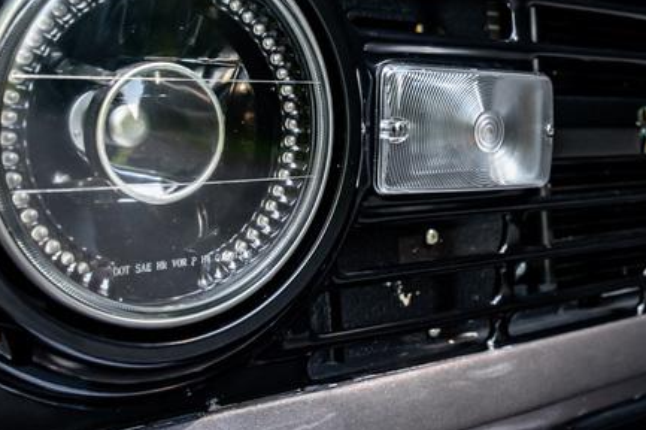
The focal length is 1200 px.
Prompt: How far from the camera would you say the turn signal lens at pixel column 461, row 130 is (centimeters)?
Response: Approximately 76.1 cm.

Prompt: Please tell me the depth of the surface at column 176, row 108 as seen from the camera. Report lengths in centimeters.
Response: Approximately 64.2 cm.

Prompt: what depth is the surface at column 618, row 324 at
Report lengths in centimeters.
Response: Approximately 87.2 cm.

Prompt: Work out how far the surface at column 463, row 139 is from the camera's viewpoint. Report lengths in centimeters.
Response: Approximately 76.1 cm.

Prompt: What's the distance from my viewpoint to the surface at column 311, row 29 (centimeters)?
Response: Approximately 68.9 cm.

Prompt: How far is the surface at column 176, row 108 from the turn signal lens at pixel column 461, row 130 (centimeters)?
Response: Approximately 19.1 cm.

